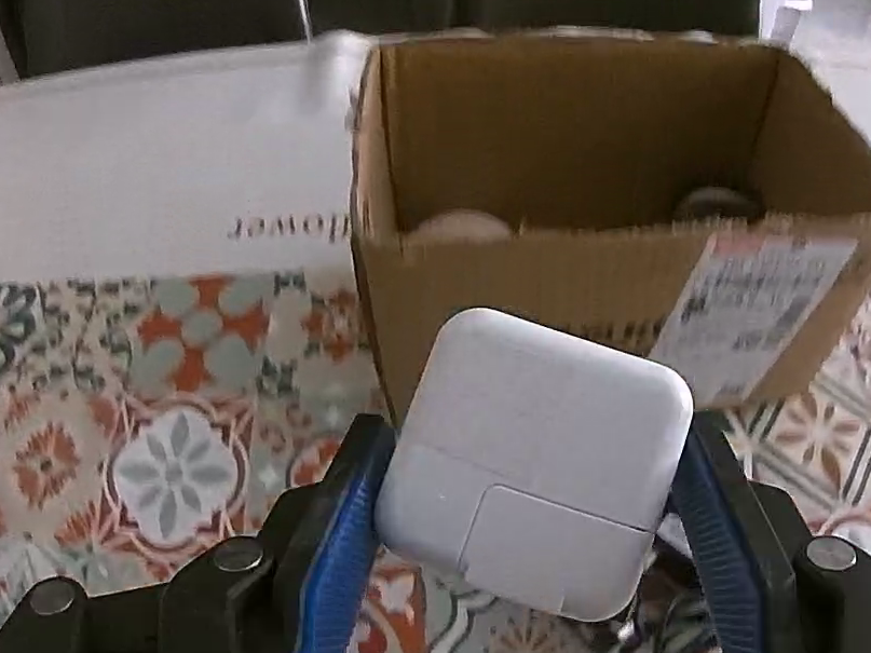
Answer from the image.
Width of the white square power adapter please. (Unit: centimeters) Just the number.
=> 4.3
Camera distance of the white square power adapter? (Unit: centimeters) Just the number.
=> 10.0
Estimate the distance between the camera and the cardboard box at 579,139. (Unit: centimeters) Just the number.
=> 38.3
